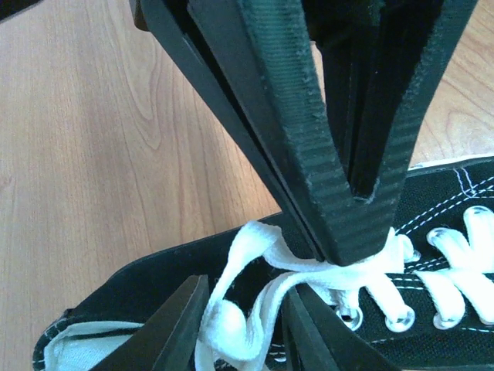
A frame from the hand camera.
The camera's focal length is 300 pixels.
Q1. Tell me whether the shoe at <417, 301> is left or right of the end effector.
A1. right

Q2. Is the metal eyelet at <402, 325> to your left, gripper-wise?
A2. no

